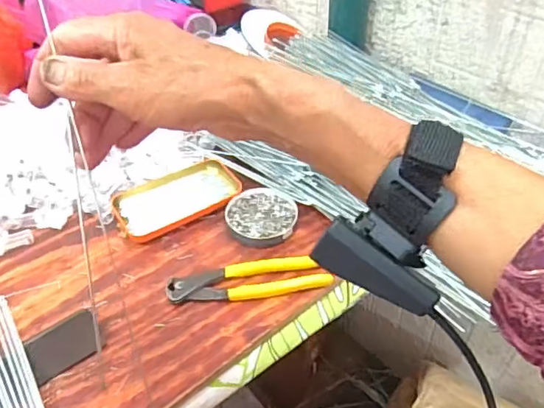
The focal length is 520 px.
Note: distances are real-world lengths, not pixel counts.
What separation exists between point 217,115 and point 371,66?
52.0 centimetres

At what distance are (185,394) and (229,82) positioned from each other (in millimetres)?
303

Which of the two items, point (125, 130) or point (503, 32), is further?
point (503, 32)

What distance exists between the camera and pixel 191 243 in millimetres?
575

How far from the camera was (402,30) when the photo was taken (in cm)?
77.2

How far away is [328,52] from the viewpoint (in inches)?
29.86

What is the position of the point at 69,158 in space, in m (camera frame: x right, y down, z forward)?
(-0.261, -0.058, 0.665)

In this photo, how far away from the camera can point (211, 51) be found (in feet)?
0.897

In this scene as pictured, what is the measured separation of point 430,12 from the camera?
720mm

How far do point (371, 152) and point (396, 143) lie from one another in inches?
0.50

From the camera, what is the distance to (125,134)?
35.3 cm

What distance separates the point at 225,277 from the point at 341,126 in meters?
0.314

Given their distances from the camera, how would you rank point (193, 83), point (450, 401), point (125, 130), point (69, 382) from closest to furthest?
point (193, 83) → point (125, 130) → point (69, 382) → point (450, 401)

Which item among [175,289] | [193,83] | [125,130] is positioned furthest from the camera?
[175,289]

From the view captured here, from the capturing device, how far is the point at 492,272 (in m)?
0.231

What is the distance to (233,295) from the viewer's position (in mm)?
522

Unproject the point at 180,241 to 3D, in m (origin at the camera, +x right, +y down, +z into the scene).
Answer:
(-0.102, 0.043, 0.578)

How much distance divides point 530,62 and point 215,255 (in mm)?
456

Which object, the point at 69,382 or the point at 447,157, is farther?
the point at 69,382

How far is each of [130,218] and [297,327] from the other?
0.230m

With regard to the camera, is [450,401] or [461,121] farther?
[450,401]

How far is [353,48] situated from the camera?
0.772 meters

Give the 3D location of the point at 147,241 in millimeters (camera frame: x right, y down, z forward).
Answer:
(-140, 42, 580)
